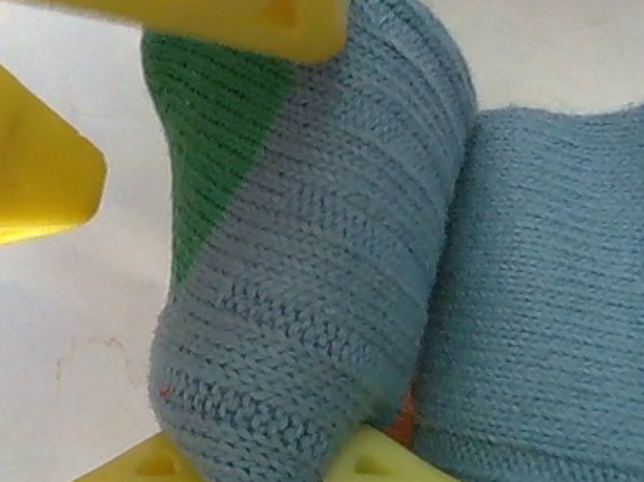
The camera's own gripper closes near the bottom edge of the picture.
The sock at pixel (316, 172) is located 2 in from the end effector's fingertips.
